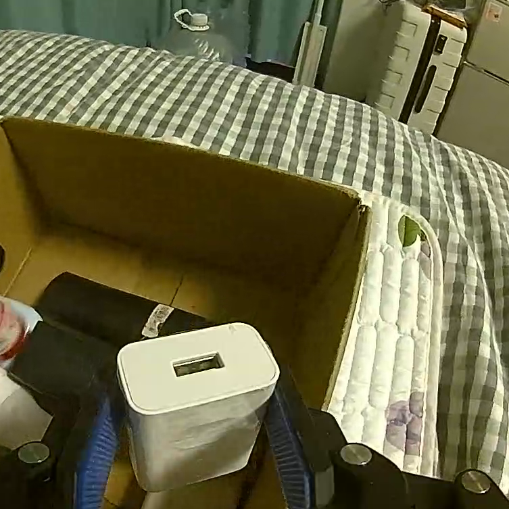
If you cut the picture in two and binned the half without the black cylinder at pixel (121,313), which half, right or left, did you bin? right
If a fog effect that thickens with distance were added to this image, which of the black cylinder at pixel (121,313) or the white charger would look more washed out? the black cylinder
If someone blew on the black cylinder at pixel (121,313) from the side facing the middle of the photo, which way would it drift in the image, right or left? left
